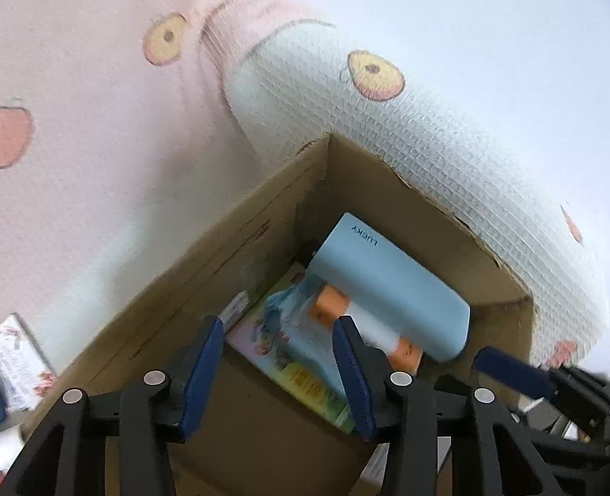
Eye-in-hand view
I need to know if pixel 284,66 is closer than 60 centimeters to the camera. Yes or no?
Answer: yes
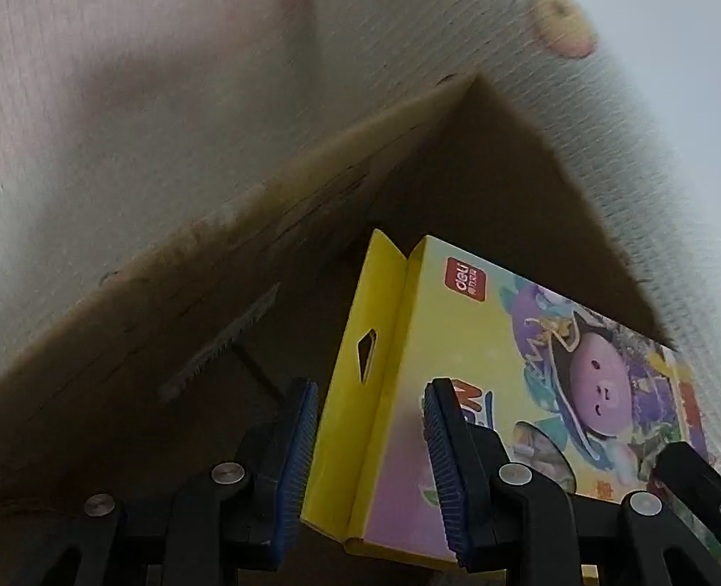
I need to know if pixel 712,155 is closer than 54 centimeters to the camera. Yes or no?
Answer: yes
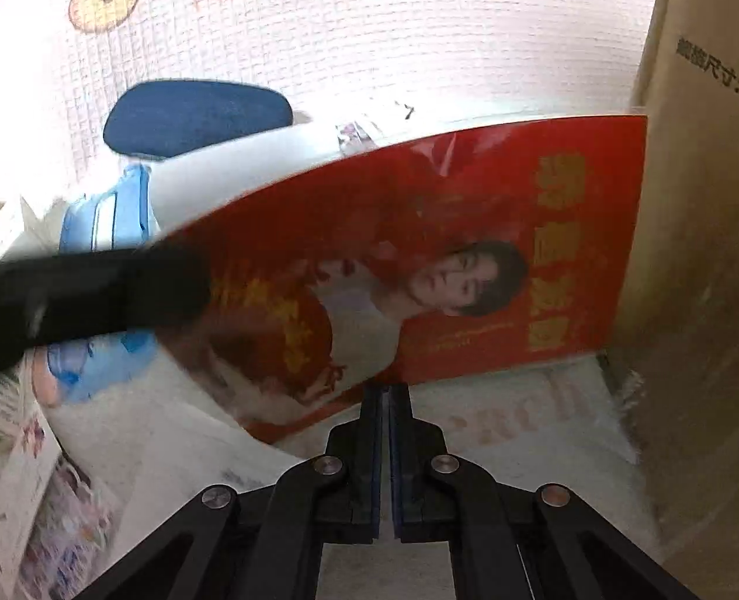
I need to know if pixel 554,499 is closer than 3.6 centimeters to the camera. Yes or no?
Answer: no
